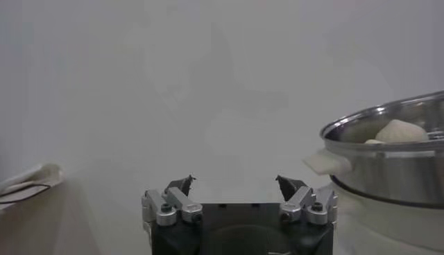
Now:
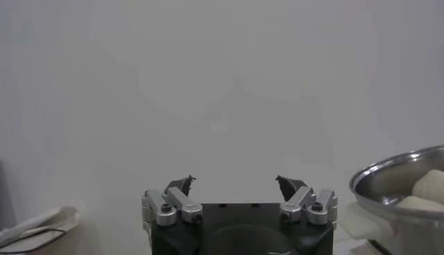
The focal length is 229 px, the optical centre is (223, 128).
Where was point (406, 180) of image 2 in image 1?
[371, 131]
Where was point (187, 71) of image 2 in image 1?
[168, 27]
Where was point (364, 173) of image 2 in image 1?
[335, 124]
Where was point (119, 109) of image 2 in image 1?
[99, 66]
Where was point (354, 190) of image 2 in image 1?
[323, 136]
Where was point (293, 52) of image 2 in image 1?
[275, 10]
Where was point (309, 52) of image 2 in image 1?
[292, 10]
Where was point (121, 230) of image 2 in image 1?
[106, 186]
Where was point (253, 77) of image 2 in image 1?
[235, 35]
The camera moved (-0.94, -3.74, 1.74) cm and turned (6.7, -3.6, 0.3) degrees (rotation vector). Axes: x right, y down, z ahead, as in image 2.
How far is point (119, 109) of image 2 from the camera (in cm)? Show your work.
In image 1: (99, 66)
Lens distortion: small
With the camera's turn undone = (99, 66) rotated by (-6.7, 3.6, -0.3) degrees = (119, 96)
Shift in y = 96 - 109 = -13 px
Pixels from centre = 96 - 128 = -32 px
Depth = (focal length × move down - pixels from centre × move ahead) / shift = (229 × (-3.74) - (-32) × 1.74) / (-13) = (-856.46 - (-55.68)) / (-13) = -800.78 / (-13) = 61.6 cm
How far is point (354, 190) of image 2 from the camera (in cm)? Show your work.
In image 1: (323, 136)
Lens distortion: small
With the camera's turn undone = (323, 136) rotated by (-6.7, 3.6, -0.3) degrees = (342, 163)
Shift in y = 163 - 190 = -27 px
Pixels from centre = 163 - 128 = 35 px
Depth = (focal length × move down - pixels from centre × move ahead) / shift = (229 × (-3.74) - 35 × 1.74) / (-27) = (-856.46 - 60.9) / (-27) = -917.36 / (-27) = 34.0 cm
